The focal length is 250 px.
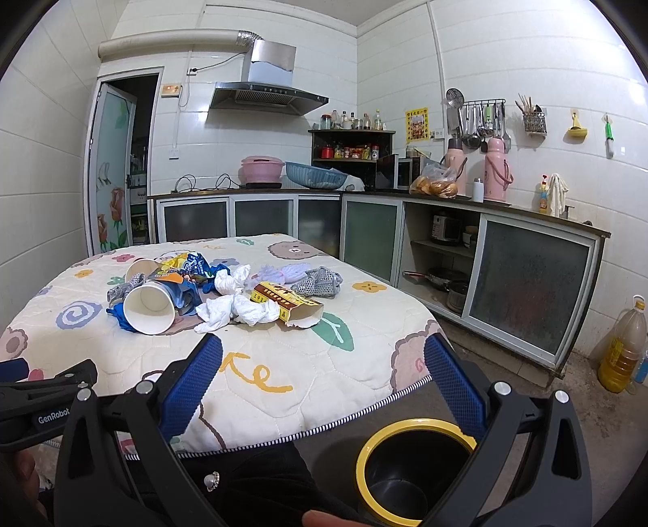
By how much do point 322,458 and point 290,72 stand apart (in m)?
2.425

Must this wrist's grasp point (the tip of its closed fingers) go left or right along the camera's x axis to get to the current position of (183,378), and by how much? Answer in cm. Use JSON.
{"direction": "left", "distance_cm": 5.1}

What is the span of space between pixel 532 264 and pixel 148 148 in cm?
264.6

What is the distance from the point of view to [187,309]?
0.342 m

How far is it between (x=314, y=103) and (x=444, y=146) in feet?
3.532

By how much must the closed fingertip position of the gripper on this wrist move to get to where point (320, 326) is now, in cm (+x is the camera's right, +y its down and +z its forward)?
(-0.5, 5.1, 21.6)

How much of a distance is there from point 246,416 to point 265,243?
2.261 ft

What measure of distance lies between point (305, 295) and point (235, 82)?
67.42 inches

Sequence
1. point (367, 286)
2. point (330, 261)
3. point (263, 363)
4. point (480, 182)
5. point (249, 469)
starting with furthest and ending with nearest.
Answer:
point (480, 182) > point (330, 261) > point (367, 286) > point (263, 363) > point (249, 469)

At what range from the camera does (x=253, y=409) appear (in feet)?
0.737

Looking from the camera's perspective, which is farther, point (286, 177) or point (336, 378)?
point (286, 177)

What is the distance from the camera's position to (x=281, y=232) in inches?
69.15

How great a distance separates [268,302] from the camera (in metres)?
0.325

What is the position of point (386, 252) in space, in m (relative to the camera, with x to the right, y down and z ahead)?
(0.410, -0.078, 1.584)

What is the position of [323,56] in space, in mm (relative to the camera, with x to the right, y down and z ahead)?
(-4, -2194, 1965)

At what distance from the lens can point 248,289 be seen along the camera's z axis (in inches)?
17.46

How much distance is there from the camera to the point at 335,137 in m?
2.248

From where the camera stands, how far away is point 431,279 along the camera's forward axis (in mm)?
1565

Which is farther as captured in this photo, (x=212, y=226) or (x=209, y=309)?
(x=212, y=226)

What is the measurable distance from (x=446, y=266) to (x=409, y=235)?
0.468m

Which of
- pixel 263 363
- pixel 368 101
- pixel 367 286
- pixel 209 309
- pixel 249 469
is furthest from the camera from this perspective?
pixel 368 101

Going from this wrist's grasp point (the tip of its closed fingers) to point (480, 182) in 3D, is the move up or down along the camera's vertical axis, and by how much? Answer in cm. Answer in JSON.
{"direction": "up", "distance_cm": 46.5}

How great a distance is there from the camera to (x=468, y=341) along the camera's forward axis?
45.54 inches

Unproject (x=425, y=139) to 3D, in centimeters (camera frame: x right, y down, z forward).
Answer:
(81.8, -100.1, 170.0)

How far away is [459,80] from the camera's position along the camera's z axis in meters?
1.255

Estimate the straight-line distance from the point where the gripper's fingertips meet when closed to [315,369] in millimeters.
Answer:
180

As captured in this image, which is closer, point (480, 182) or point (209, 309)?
point (209, 309)
